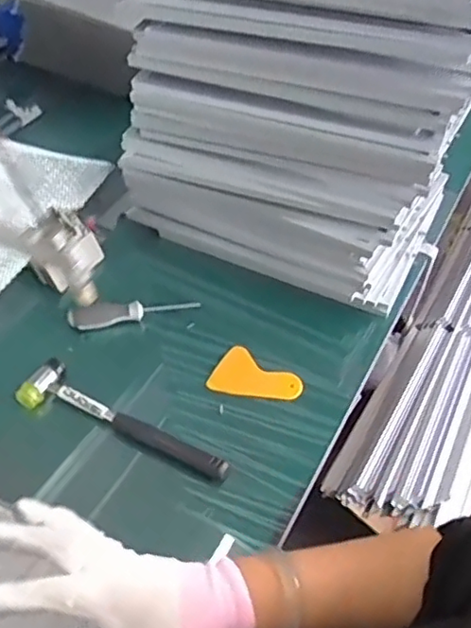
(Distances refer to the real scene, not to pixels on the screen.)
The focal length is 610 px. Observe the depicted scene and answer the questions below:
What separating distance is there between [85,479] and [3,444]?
16.7 centimetres

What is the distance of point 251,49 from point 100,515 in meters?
0.918

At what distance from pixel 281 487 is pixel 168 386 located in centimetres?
28.6

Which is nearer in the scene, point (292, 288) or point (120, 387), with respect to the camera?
point (292, 288)

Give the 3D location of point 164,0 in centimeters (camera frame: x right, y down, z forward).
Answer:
(-6.8, -29.8, 62.2)

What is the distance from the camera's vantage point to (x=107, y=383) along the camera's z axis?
107.5cm

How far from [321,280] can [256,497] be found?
543 millimetres

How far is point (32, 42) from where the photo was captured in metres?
1.095

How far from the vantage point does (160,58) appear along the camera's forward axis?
660 mm

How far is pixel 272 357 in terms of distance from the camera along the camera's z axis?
2.986ft

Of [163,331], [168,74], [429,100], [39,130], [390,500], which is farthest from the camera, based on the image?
[39,130]

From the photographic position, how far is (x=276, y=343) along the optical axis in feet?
2.877

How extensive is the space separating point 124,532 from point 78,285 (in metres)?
0.988

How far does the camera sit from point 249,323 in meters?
0.868

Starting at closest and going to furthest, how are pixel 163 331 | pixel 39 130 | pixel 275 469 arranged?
pixel 163 331 → pixel 275 469 → pixel 39 130

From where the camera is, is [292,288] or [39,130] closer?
[292,288]

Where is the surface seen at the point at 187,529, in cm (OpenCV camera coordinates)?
(-10.0, 44.6, 122.6)

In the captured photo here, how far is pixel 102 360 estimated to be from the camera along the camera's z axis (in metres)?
1.054

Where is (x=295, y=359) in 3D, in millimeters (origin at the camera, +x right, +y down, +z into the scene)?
(88, 68, 885)

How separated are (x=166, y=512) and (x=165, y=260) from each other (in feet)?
1.926

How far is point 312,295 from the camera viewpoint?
0.808m

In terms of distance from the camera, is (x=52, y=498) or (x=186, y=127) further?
(x=52, y=498)

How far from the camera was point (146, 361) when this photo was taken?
1.045 m
